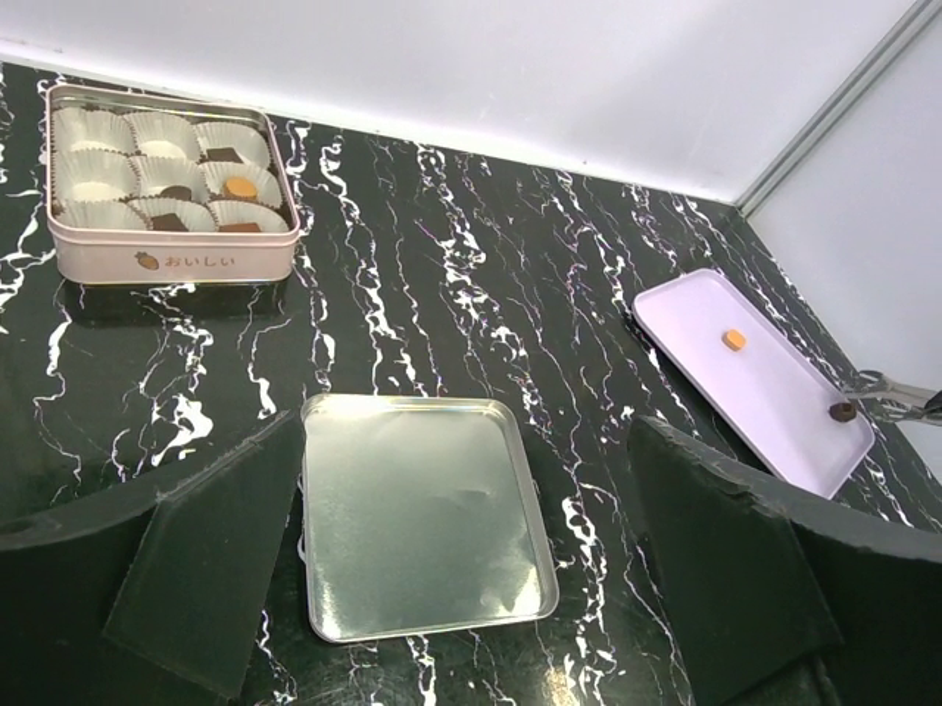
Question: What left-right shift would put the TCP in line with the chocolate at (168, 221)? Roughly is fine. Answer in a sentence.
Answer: To be in line with the chocolate at (168, 221), the fingertips should slide 0.26 m left.

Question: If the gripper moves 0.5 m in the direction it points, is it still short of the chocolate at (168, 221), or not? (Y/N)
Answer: N

